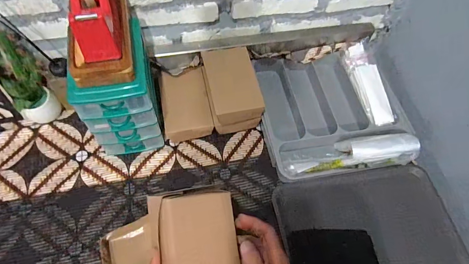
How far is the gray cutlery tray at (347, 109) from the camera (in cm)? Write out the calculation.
Edges: (262, 130), (402, 110)
Actual span: about 34.1 cm
Span in pixels = sqrt((402 - 262)^2 + (130 - 110)^2) = 141 px
Focal length: about 300 px
Depth = focal length * actual span / span in pixels = 300 * 34.1 / 141 = 72.6 cm
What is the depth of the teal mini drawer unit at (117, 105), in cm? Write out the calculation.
Edges: (130, 18), (161, 147)
Actual span: about 27.7 cm
Span in pixels = sqrt((161 - 130)^2 + (147 - 18)^2) = 133 px
Depth = focal length * actual span / span in pixels = 300 * 27.7 / 133 = 62.5 cm
